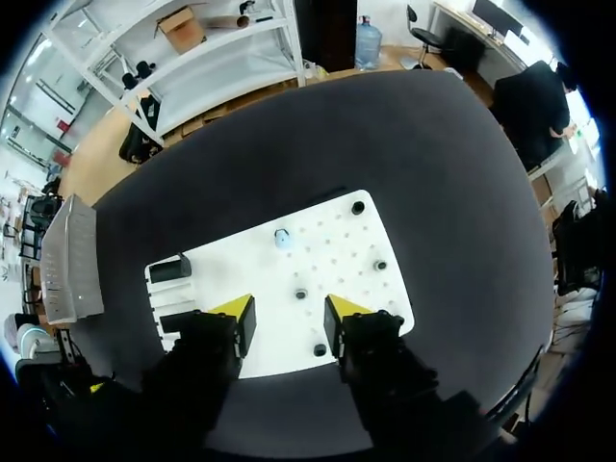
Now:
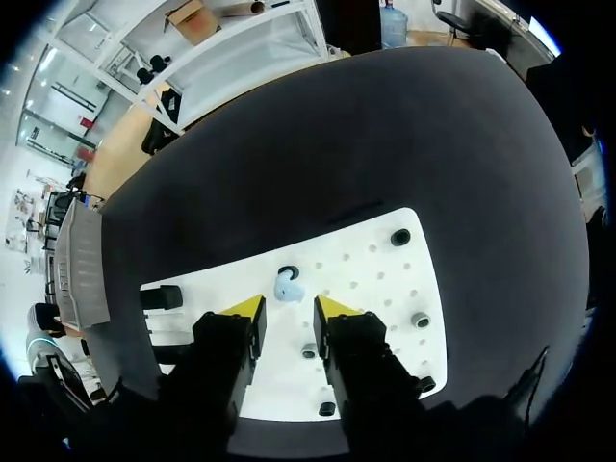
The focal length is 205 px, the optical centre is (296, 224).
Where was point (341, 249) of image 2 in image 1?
[316, 218]
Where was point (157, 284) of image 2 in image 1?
[163, 262]
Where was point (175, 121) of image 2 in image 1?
[154, 128]
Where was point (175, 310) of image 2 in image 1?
[183, 280]
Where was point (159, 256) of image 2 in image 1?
[165, 238]
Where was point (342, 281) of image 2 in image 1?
[319, 240]
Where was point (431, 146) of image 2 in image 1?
[381, 149]
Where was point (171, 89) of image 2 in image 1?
[151, 95]
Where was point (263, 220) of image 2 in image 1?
[259, 202]
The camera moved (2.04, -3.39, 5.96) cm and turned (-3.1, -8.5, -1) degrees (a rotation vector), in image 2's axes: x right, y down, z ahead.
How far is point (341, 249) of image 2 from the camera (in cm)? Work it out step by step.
Same point in image 1: (316, 218)
Lens distortion: small
Without the rotation = (316, 218) rotated by (3.1, 8.5, 1) degrees = (348, 207)
Shift in y = 207 - 249 = -42 px
Pixels from centre = 207 - 224 = -17 px
Depth = (focal length * move down - pixels from centre * move ahead) / shift = (205 * (-3.39) - (-17) * 5.96) / (-42) = (-694.95 - (-101.32)) / (-42) = -593.63 / (-42) = 14.1 cm
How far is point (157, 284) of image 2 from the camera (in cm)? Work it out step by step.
Same point in image 1: (163, 262)
Lens distortion: too large to triangulate
Depth by eye ~ 18.5 cm
